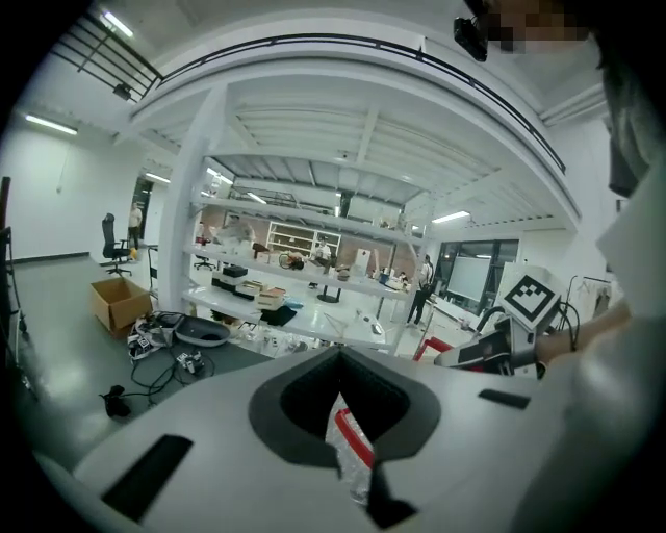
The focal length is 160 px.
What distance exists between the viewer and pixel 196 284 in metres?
1.322

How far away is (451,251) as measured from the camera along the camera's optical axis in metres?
4.635

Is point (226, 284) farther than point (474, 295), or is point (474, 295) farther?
point (474, 295)

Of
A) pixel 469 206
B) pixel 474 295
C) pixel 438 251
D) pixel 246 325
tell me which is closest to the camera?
pixel 246 325

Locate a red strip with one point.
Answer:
(354, 438)

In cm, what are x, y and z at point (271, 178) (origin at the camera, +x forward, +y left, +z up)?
(150.7, 73.3, 98.8)

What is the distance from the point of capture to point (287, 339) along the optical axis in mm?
1559

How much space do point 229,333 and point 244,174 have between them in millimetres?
1631

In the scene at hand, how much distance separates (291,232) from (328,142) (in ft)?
13.320

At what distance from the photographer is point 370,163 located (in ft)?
7.827

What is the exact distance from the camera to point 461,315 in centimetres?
373.7

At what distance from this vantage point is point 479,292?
3466 millimetres

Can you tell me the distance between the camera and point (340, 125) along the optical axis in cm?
164.1

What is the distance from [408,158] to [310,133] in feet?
4.980

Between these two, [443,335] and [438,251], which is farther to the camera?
[438,251]

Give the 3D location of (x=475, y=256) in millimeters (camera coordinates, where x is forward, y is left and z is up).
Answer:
(3775, -4022, 360)

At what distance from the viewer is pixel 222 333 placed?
44.24 inches

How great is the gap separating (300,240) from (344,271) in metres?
4.948
